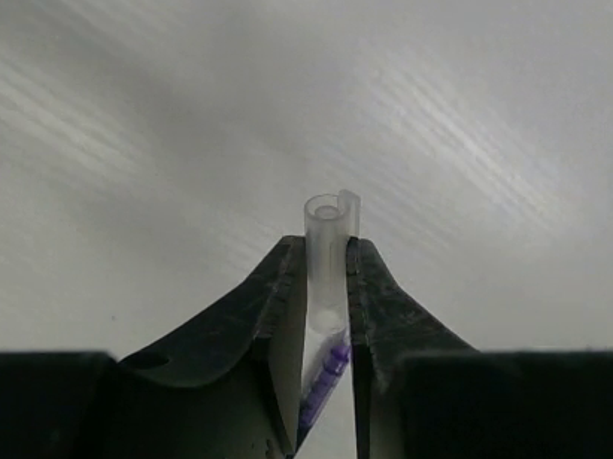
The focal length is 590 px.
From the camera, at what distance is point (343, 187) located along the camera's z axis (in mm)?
218

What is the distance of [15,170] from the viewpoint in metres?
0.199

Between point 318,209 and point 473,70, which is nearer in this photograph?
point 318,209

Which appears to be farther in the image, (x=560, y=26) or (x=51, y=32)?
(x=560, y=26)

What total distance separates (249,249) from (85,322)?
0.065 metres

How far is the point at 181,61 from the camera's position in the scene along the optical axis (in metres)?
0.193

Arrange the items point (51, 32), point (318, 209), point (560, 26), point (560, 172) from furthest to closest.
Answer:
point (560, 172)
point (560, 26)
point (51, 32)
point (318, 209)

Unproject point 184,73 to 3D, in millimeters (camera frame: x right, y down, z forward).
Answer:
(-41, -52, 195)

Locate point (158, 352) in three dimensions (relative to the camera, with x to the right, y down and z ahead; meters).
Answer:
(-0.020, 0.016, 0.081)

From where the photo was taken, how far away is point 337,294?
0.158m

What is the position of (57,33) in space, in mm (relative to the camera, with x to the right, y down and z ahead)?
(-78, -62, 185)

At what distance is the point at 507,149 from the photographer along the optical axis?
22.2cm

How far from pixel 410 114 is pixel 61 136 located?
12.1 centimetres

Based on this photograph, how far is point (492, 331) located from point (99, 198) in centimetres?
16.8

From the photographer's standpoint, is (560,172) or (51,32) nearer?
(51,32)

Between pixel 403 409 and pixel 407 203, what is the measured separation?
19.3 centimetres

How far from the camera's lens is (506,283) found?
24.4 cm

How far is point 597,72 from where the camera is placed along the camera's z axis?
21.6 centimetres

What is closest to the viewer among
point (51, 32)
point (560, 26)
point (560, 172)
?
point (51, 32)

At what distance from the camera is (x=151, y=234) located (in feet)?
0.702

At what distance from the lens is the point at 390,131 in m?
0.212

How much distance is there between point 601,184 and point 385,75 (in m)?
0.106

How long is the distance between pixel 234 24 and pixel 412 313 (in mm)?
133
